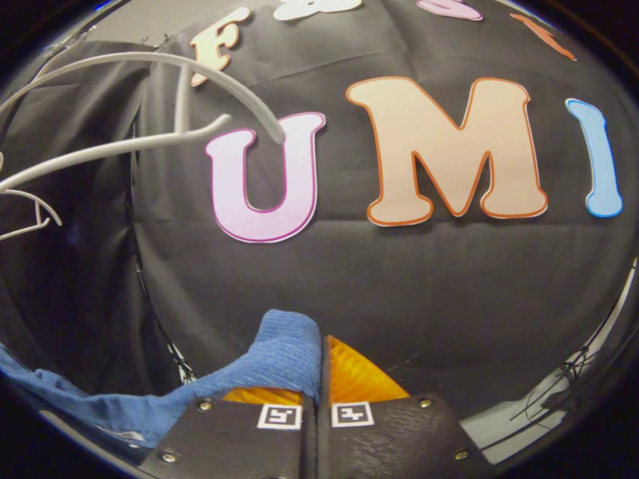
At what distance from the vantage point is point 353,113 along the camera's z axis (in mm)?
383

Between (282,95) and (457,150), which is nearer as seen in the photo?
(457,150)

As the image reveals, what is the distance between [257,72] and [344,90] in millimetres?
246

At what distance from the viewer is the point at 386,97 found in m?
0.340

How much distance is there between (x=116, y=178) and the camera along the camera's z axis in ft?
1.635

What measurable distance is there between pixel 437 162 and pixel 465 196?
83 mm

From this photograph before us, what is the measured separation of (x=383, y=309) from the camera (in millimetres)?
429

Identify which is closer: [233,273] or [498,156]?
[498,156]

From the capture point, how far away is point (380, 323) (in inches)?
17.05

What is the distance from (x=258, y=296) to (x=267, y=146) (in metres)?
0.374

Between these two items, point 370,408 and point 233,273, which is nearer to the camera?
point 370,408

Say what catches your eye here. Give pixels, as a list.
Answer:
- hanger (133, 146)
- blue garment (275, 358)

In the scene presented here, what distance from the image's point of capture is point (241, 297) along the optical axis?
52.0 cm

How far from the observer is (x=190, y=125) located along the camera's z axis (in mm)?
522

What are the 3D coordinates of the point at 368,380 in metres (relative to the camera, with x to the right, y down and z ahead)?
(0.023, 0.073, 0.089)

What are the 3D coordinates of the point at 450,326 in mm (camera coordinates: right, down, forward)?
(258, 194, 387)

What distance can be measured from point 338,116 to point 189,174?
388 mm

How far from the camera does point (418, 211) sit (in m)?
0.386
